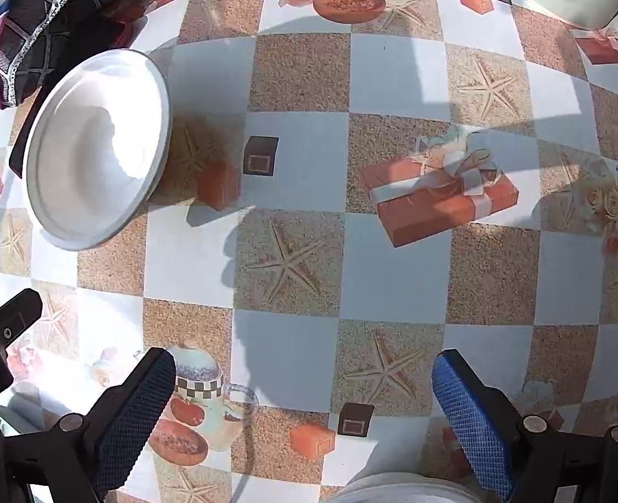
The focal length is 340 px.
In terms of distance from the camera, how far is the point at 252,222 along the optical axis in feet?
0.643

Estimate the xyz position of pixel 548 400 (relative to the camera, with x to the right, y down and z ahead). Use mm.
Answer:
(162, 99, 174)

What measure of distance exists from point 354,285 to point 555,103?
7.38 inches

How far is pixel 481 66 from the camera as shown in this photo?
18.0 cm

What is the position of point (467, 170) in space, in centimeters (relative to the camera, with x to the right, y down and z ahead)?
(9.3, -4.7, 18.3)

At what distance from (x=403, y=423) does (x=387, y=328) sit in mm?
63

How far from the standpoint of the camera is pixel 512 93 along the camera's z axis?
0.585 feet

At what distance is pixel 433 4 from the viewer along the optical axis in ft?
0.599

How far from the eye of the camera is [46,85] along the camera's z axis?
182 mm

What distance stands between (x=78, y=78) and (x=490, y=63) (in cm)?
26.1

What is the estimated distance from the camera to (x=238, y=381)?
0.647 ft

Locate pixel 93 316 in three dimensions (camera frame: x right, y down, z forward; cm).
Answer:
(-15.0, 4.5, 20.3)

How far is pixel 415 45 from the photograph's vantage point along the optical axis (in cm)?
18.5

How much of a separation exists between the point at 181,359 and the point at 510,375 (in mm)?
209

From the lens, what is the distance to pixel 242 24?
7.74 inches

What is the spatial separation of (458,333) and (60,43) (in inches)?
13.66

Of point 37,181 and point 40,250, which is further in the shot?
point 40,250

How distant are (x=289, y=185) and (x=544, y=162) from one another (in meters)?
0.164

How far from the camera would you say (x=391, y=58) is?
187 mm
